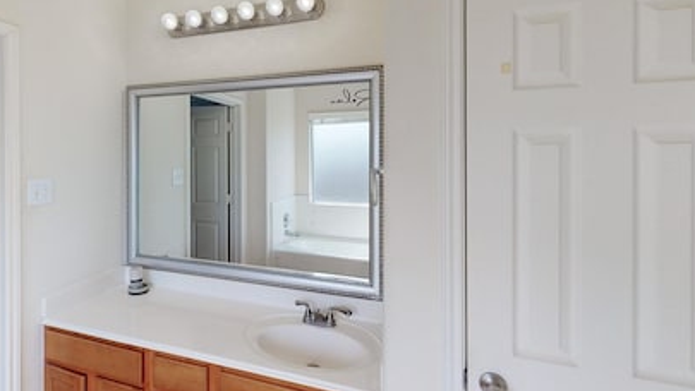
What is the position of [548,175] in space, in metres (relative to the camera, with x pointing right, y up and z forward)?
(0.46, 0.04, 1.24)

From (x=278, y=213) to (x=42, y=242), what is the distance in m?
1.03

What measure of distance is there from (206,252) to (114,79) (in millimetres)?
978

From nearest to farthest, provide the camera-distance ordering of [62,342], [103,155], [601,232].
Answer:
[601,232] < [62,342] < [103,155]

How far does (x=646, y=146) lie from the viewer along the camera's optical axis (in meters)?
1.19

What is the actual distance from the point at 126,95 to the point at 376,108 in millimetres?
1307

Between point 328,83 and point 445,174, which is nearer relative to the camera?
point 445,174

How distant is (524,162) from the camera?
126cm

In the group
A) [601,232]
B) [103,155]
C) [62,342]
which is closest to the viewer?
[601,232]

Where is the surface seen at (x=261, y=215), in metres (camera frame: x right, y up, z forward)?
(-0.40, -0.09, 2.20)

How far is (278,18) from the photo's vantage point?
2118 mm

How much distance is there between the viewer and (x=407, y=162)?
1327 mm

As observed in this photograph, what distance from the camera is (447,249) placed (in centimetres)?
129

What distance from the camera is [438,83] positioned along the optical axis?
131 centimetres

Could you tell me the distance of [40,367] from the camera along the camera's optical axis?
193 centimetres

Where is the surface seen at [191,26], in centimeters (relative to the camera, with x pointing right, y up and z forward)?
(-72, 77, 223)

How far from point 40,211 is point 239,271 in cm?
89

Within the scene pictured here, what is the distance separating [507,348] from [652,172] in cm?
51

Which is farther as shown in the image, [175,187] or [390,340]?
[175,187]

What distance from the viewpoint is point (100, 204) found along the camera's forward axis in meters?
2.27

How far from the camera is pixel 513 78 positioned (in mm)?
1267

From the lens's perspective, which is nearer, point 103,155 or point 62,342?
point 62,342

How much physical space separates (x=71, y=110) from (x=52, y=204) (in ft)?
1.43
